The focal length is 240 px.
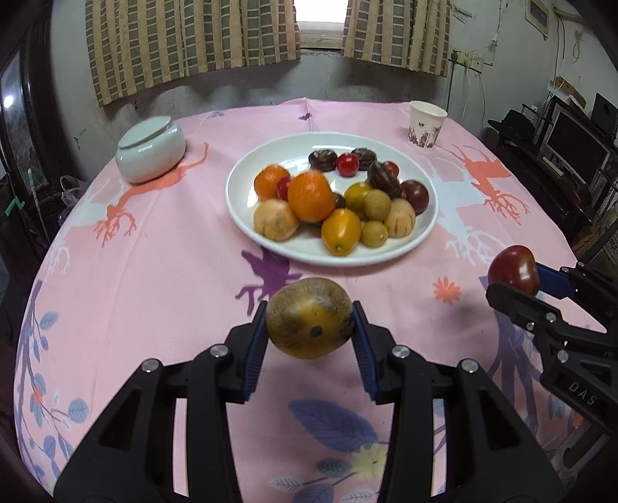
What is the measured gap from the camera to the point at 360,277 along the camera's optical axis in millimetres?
219

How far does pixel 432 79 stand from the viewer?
0.79 m

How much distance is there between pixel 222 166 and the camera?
13.29 inches

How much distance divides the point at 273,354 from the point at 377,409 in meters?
0.09

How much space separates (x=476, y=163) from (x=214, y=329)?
501 millimetres

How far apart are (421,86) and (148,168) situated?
112.9 centimetres

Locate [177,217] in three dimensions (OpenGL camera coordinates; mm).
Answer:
(-167, 35, -267)

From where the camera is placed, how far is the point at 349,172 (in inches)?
11.96

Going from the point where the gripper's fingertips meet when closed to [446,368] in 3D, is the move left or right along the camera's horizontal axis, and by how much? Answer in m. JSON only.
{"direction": "right", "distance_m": 0.052}

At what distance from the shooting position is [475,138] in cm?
44.1

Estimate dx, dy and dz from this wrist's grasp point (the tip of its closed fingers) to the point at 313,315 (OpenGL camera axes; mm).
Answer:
(2, 6, 36)

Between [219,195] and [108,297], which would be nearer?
[108,297]

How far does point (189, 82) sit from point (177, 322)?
1010 mm

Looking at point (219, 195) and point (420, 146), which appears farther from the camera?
point (420, 146)

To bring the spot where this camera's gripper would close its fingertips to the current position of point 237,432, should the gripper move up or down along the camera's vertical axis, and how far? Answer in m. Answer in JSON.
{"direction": "down", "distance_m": 0.105}

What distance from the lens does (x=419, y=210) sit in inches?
9.70

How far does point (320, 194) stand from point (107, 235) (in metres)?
0.30

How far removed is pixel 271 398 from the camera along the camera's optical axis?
151 mm

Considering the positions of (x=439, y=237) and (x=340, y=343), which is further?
(x=439, y=237)

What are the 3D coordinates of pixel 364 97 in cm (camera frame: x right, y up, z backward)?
(24.7, 66.2, -89.8)

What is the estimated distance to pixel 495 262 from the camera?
11.7 cm

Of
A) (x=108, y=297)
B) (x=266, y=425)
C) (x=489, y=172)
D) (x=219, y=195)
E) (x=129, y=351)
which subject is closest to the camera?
(x=266, y=425)

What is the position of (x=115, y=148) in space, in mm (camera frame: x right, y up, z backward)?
(-990, 495, -838)

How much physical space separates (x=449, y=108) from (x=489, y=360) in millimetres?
1195

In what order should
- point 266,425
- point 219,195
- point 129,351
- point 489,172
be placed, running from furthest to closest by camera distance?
1. point 489,172
2. point 219,195
3. point 129,351
4. point 266,425

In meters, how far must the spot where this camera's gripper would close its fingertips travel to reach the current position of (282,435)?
0.11

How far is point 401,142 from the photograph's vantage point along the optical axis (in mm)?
395
